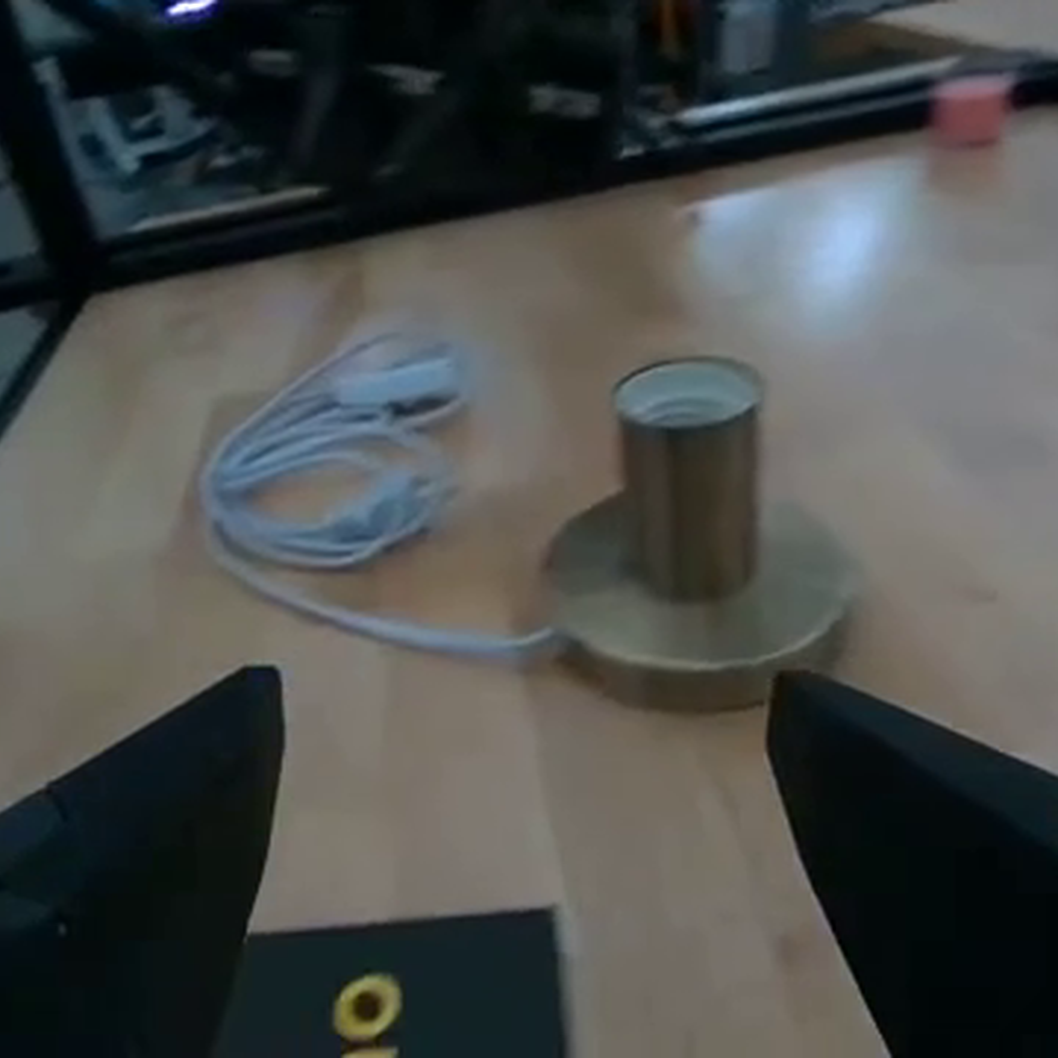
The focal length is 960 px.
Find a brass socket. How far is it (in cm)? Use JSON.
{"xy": [700, 545], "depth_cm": 27.8}
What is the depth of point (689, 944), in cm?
22.1
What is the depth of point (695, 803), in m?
0.252
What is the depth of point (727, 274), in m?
0.529
